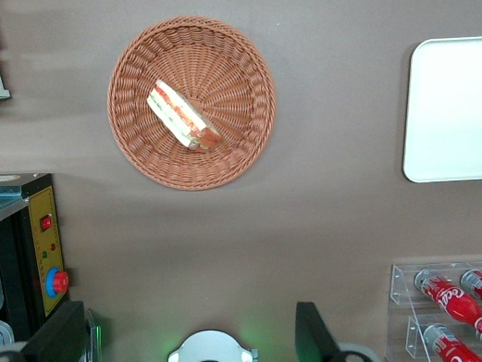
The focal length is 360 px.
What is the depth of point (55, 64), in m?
0.66
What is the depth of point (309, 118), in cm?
68.4
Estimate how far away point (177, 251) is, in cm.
74.9
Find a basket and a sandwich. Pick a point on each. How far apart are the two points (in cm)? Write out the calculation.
Basket: pixel (142, 68), depth: about 64.2 cm
Sandwich: pixel (184, 115), depth: about 58.0 cm
Offset in the image plane: about 12.6 cm
Depth offset = 64.2 - 58.0 = 6.2 cm
Straight-line distance = sqrt(offset in the image plane^2 + depth offset^2) = sqrt(12.6^2 + 6.2^2) = 14.0 cm
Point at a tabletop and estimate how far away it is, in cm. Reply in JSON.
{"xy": [328, 234], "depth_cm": 74.2}
